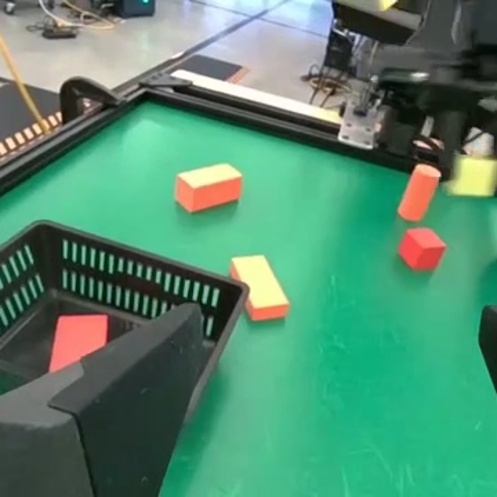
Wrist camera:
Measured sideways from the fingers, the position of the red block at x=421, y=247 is 10.6 cm right.
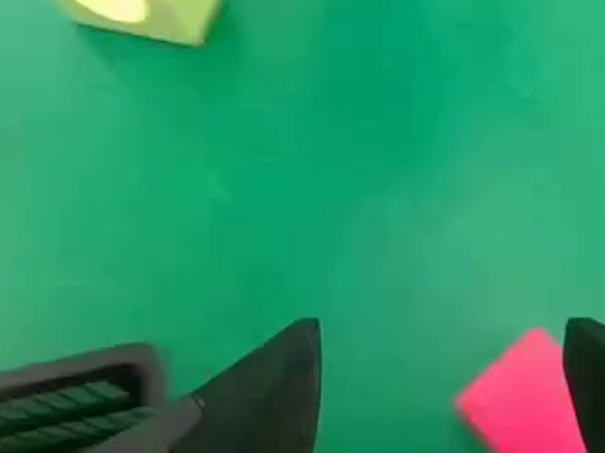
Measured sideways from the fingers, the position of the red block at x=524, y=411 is 2.2 cm right.
